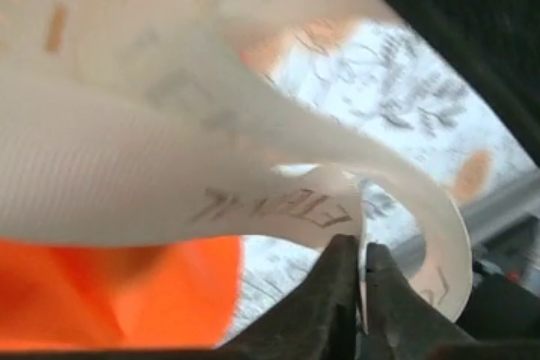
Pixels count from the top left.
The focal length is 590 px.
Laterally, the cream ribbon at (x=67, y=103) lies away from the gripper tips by 0.044 meters to the left.
